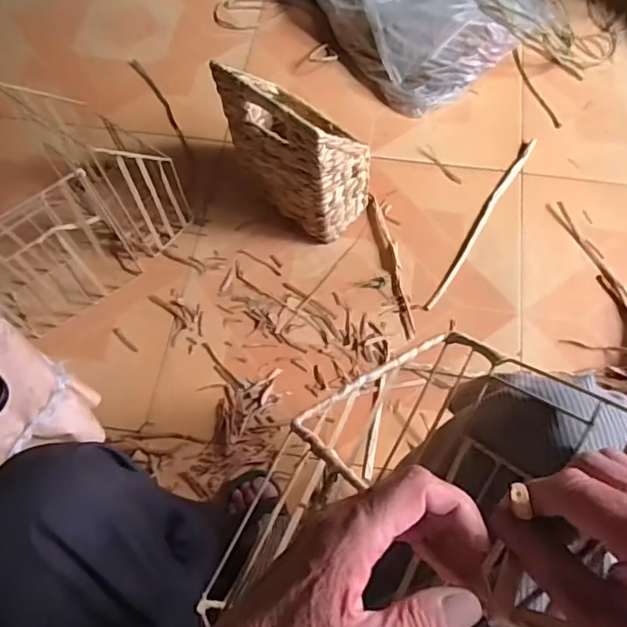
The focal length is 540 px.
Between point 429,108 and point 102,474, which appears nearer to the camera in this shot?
point 102,474

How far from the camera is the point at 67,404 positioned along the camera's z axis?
556 millimetres

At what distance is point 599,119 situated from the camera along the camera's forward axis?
1095mm

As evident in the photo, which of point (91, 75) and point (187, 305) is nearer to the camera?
point (187, 305)

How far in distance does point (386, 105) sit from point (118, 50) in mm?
596

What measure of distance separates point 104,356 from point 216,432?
0.237 meters

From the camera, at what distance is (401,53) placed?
1.069 meters

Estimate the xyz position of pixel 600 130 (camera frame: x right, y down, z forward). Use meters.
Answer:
(0.580, -0.371, 1.085)

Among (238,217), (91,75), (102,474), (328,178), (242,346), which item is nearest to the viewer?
(102,474)

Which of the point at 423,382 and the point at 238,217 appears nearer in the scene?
the point at 423,382

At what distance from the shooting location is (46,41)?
1209 millimetres

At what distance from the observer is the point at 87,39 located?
122.1cm

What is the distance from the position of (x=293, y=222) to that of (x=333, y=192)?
15.8cm

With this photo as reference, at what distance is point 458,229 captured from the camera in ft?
3.286

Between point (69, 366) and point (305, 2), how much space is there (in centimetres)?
95.0

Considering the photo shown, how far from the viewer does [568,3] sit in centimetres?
119.5

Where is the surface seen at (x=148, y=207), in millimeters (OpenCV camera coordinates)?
(-276, -178, 909)

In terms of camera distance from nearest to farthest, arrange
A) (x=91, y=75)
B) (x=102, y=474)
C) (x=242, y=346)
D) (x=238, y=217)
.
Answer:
(x=102, y=474) → (x=242, y=346) → (x=238, y=217) → (x=91, y=75)

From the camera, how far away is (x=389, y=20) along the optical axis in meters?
1.077

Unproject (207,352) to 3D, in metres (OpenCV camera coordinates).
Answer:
(-0.179, 0.065, 0.916)

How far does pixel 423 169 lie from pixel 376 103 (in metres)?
0.190

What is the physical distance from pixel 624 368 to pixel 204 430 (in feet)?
2.247

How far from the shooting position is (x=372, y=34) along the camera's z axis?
109.1 centimetres
